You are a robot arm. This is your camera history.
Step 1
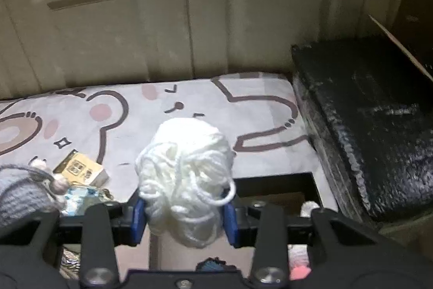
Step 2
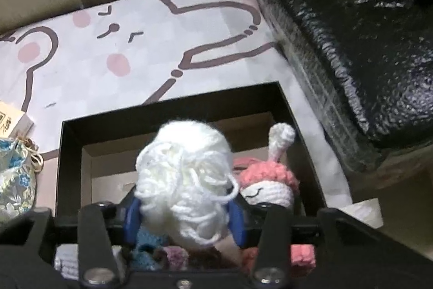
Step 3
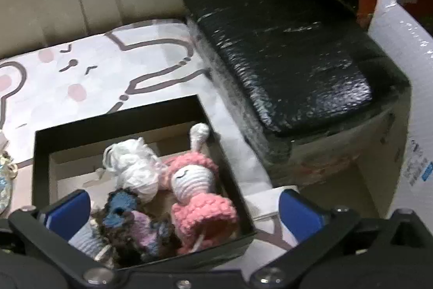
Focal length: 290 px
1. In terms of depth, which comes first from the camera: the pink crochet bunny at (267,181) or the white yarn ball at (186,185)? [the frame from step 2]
the white yarn ball
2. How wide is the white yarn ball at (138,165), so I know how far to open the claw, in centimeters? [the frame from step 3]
approximately 7.2 cm
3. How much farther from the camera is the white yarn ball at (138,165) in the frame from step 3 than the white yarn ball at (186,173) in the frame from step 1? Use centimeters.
18.1 cm
